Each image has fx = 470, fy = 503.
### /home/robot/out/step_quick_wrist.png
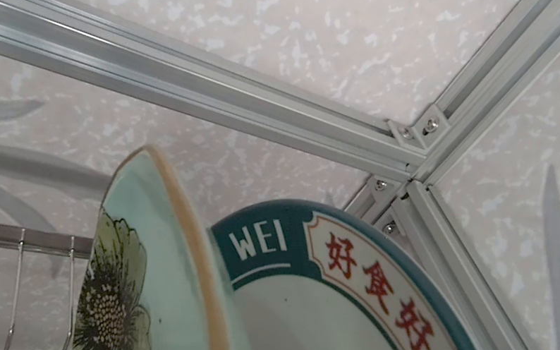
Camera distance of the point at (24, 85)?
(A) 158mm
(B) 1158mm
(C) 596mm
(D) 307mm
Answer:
D
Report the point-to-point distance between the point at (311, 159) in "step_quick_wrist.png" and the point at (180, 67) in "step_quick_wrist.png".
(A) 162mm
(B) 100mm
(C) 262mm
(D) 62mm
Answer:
A
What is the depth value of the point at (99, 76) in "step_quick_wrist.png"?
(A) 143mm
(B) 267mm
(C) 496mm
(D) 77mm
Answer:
B
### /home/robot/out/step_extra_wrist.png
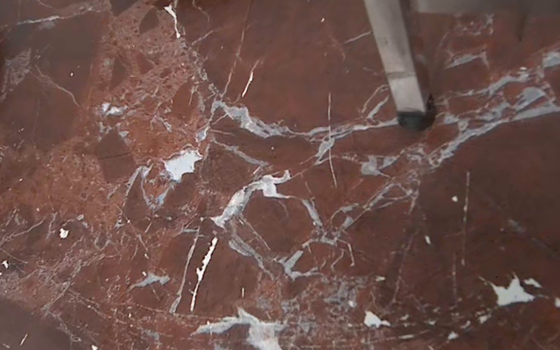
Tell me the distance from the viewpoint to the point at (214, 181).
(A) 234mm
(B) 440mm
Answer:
A
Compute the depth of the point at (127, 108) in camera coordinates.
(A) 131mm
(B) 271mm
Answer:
B
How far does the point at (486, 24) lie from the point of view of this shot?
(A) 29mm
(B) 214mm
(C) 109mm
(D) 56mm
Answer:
B
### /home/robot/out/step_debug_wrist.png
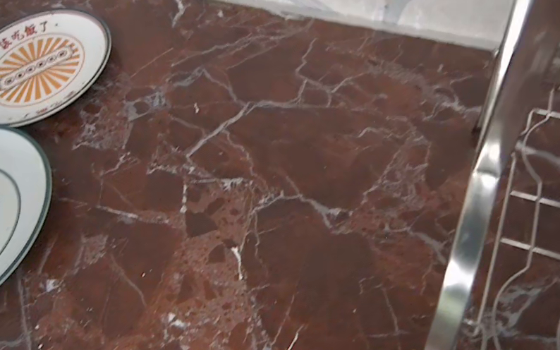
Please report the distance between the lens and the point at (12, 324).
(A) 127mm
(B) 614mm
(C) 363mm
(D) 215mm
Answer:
C
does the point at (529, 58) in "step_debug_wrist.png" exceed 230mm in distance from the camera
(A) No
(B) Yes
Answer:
A
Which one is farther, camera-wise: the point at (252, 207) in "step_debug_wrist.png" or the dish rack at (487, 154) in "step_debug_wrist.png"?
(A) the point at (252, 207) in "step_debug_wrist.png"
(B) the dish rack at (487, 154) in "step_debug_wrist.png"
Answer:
A
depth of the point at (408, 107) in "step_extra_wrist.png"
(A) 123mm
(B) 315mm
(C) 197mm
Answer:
C
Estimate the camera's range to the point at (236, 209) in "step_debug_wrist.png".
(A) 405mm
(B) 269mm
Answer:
A
